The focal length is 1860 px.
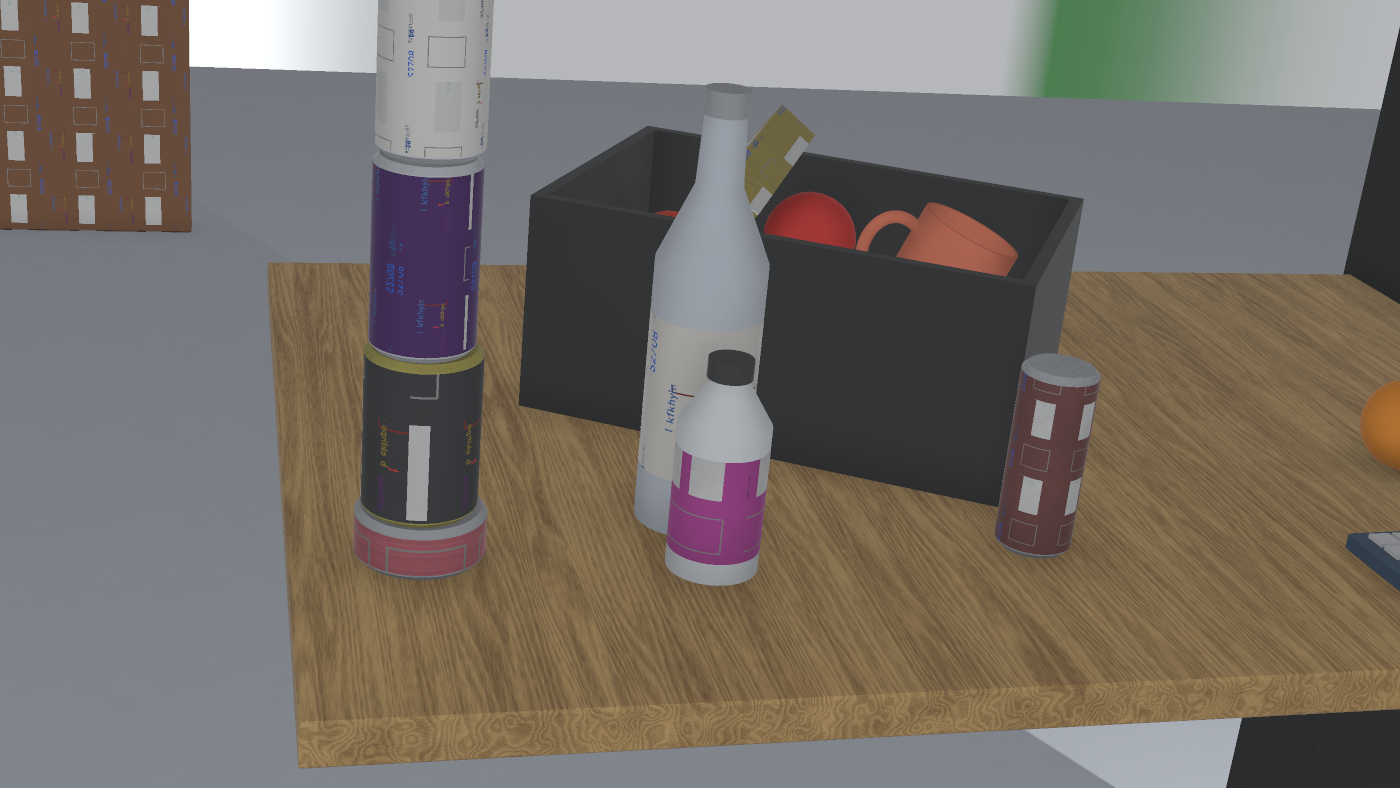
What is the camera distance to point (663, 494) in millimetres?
1255

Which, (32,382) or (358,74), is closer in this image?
(32,382)

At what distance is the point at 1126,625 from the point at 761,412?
0.274 metres

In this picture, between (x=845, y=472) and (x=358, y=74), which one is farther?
(x=358, y=74)

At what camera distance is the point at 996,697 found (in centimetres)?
111.1

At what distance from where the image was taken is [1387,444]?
1460 millimetres

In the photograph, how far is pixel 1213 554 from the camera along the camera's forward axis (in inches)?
51.64

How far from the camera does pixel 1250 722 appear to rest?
2192mm

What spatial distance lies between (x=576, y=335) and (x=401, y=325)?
1.040 ft

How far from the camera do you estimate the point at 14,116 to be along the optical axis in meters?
4.001

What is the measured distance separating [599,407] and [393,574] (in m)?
0.304

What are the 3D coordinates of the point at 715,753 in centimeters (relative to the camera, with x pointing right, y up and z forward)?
(2.0, -46.4, 240.4)

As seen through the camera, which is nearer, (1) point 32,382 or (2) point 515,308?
(2) point 515,308

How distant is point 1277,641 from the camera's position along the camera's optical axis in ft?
3.932

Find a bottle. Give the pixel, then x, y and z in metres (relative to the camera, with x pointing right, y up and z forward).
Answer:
(700, 293), at (0.000, 0.065, 1.197)

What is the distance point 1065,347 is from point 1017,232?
192 mm

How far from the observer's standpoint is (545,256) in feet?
4.597

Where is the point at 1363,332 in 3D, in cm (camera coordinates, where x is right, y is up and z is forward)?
(64.5, 6.0, 181.0)
